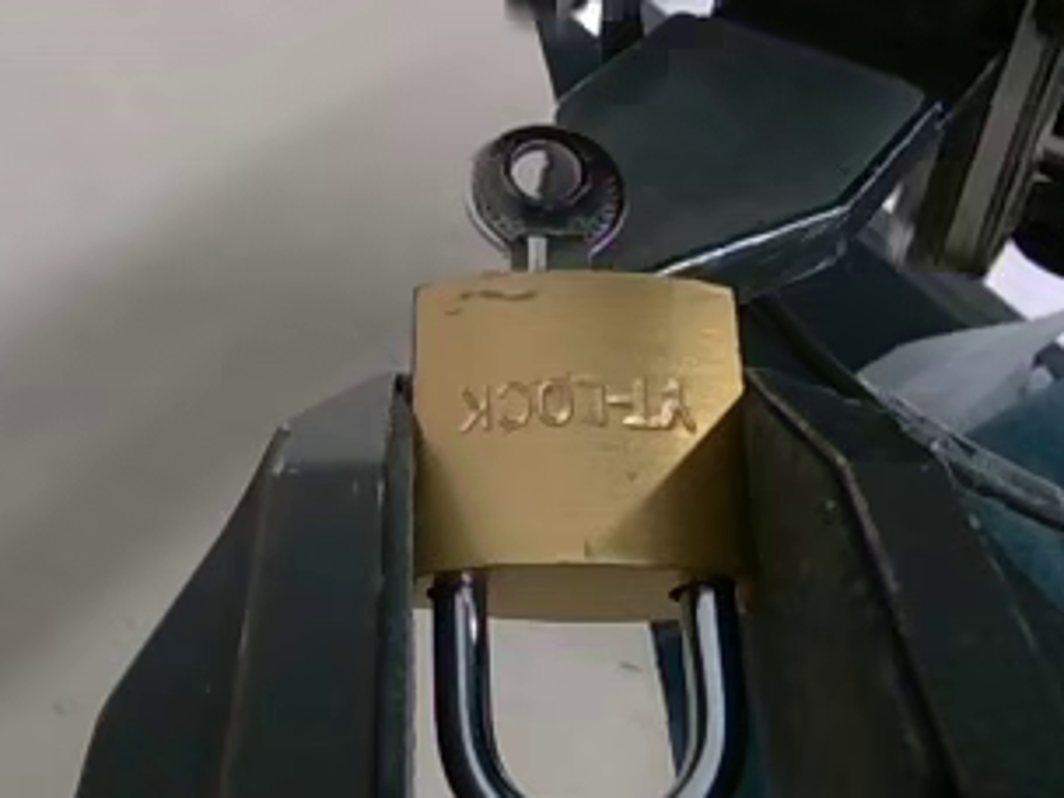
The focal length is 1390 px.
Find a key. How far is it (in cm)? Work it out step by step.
Location: (547, 190)
Edges: (470, 196), (624, 196)
Size in pixels = 624 - 470 = 154 px
Physical size ≈ 1.3 cm
Distance from the camera = focal length · physical size / size in pixels = 1390 · 1.3 / 154 = 11.7 cm
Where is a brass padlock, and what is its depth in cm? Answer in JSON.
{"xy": [575, 474], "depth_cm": 9.5}
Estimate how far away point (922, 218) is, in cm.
16.0
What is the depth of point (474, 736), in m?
0.091
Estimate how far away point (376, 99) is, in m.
0.429
